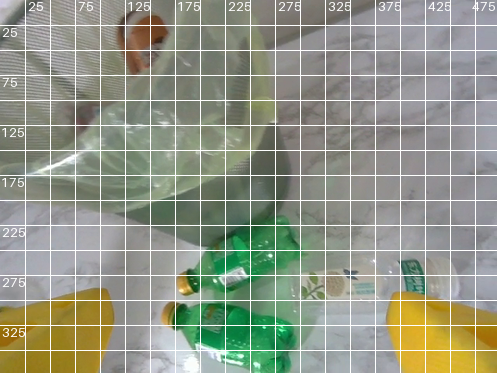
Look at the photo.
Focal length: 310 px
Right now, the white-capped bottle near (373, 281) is 240 mm from the gripper tips.
